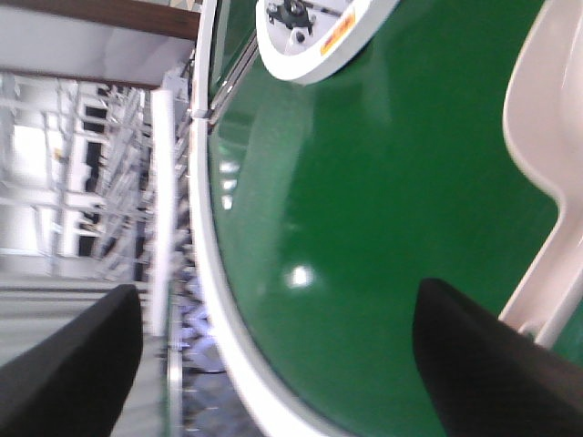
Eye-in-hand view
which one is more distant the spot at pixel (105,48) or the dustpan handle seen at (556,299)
the spot at pixel (105,48)
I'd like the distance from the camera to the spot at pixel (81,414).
8.4 cm
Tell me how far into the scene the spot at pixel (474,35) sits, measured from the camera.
43.9 cm
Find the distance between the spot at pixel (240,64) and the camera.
115.2 cm
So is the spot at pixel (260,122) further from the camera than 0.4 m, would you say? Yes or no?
yes
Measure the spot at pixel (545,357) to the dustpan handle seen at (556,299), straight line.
21.3 cm
